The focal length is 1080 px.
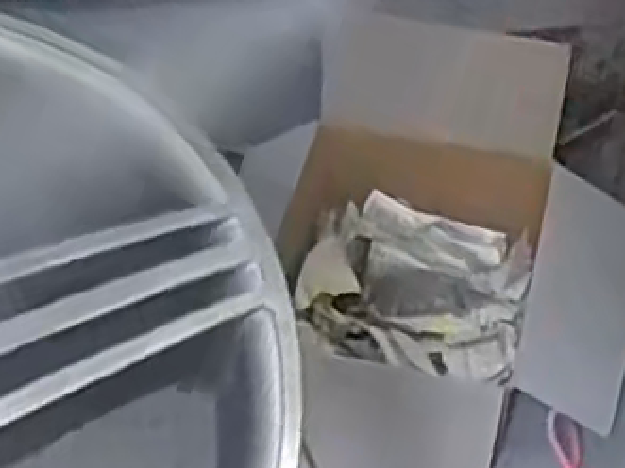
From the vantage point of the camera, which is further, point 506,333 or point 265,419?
point 506,333

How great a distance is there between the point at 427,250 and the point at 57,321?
40.54 inches

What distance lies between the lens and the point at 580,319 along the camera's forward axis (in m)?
1.440

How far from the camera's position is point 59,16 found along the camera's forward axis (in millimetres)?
1355

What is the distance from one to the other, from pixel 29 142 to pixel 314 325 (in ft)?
2.701

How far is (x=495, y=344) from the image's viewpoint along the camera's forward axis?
1.389 m

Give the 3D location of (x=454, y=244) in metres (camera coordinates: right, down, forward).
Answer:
(0.195, 0.014, 1.470)

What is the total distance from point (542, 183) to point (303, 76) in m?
0.352

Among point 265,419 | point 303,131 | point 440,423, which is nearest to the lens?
point 265,419

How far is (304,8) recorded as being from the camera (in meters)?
1.328

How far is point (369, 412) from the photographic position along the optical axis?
1.257m

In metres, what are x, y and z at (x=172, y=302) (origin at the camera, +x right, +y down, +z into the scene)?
(-0.059, 0.030, 0.471)

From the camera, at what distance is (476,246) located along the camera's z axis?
146.3cm

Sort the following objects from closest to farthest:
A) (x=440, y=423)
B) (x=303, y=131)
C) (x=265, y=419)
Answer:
(x=265, y=419)
(x=440, y=423)
(x=303, y=131)

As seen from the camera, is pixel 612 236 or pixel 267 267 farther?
pixel 612 236

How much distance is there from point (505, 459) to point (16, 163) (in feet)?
3.089

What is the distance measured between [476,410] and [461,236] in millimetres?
296

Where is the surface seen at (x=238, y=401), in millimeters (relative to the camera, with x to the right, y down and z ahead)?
(-30, 70, 451)

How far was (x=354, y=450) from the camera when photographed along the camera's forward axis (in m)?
1.258

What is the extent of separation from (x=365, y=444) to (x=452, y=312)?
0.284m

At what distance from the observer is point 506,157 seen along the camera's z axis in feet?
4.700

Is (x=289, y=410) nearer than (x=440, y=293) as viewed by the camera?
Yes

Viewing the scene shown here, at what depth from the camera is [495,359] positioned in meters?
1.396
